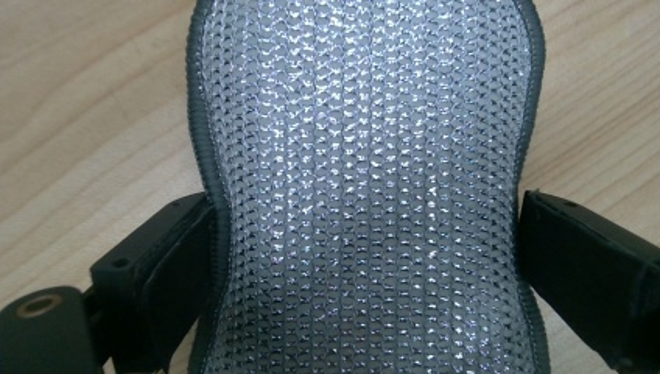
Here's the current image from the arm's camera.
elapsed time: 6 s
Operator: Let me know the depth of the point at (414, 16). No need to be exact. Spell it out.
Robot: Eight centimetres.
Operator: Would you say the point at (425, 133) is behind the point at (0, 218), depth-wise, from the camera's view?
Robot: No.
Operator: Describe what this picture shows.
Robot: A shiny silver-grey textured pad with a dark stitched edge lies on a light wood-grain surface, with a black gripper finger on either side of it.
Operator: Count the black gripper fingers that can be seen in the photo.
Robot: Two fingers
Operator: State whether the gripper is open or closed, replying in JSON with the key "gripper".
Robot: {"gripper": "open"}
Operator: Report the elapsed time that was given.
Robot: 6 seconds
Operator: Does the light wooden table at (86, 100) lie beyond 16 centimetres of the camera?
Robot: No.
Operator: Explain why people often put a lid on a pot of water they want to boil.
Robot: A lid traps heat and steam, so the water boils faster.
